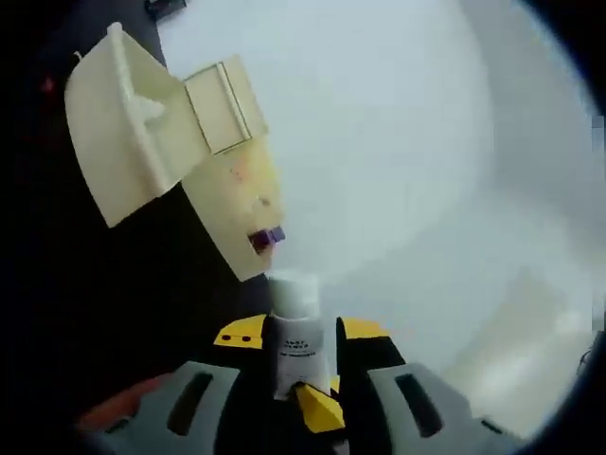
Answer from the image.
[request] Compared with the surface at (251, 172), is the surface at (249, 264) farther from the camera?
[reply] No
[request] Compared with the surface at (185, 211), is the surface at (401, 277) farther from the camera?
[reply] Yes
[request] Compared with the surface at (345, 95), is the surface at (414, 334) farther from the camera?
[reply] Yes
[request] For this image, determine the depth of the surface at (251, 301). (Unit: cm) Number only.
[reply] 34.2
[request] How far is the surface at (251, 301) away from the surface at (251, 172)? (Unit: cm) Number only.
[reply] 25.0
